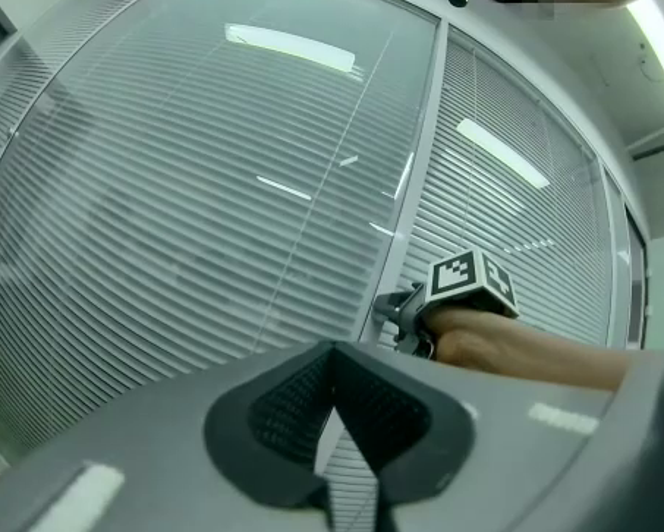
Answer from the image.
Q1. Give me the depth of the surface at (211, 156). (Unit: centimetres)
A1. Its depth is about 35.4 centimetres.

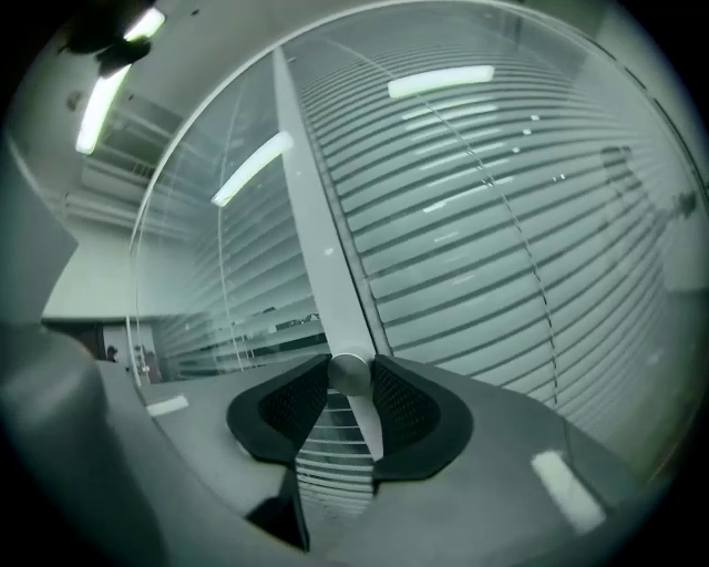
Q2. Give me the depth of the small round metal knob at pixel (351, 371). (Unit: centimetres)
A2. Its depth is about 11.3 centimetres.

